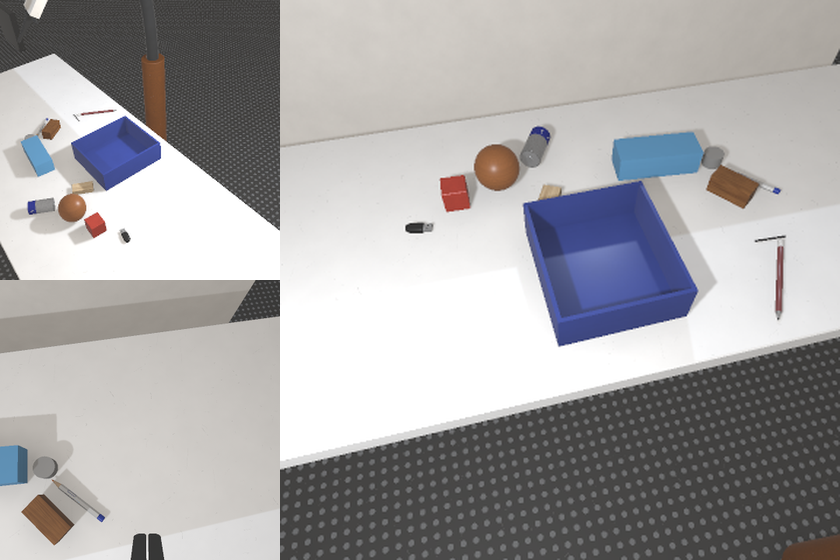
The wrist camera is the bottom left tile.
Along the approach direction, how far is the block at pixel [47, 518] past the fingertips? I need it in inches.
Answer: 6.9 inches
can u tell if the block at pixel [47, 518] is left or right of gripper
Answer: Left
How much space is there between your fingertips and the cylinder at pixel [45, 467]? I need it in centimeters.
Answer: 27.6 centimeters
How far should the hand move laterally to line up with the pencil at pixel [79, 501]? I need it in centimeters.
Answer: Left 9.4 centimeters
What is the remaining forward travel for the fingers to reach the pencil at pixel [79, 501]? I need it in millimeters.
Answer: 206 millimeters
